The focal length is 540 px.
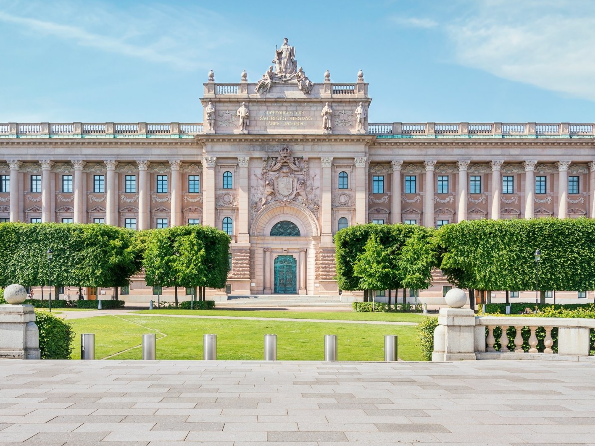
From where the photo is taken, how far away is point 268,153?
6757 centimetres

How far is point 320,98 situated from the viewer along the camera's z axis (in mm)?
67195

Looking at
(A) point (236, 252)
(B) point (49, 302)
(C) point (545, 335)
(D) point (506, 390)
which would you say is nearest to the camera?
(D) point (506, 390)

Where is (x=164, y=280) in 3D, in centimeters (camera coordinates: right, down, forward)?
(-1284, 557, 5235)

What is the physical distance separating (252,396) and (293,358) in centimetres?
1016

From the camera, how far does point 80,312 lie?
44.3 metres

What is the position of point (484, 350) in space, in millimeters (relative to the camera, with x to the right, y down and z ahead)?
(6203, 4223, 18238)

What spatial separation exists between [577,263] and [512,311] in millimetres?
7480

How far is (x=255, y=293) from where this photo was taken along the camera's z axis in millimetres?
66347

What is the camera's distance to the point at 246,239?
66514mm

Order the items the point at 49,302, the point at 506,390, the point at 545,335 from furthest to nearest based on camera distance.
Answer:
the point at 49,302
the point at 545,335
the point at 506,390

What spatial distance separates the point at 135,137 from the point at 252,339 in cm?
4970

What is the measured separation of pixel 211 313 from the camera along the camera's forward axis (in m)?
43.3

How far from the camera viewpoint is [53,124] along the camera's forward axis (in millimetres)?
70745

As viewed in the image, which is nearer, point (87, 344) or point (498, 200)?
point (87, 344)

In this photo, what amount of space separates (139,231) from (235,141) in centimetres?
1653

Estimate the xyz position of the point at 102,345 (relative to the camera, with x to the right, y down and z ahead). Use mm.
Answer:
(-8930, 5614, 24810)

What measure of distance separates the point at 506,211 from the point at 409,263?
26.7 meters

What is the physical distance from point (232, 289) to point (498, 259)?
101ft

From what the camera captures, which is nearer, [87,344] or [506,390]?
[506,390]

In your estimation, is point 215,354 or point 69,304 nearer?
point 215,354

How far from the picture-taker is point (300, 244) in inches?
2685

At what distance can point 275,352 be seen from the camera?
19.7 m
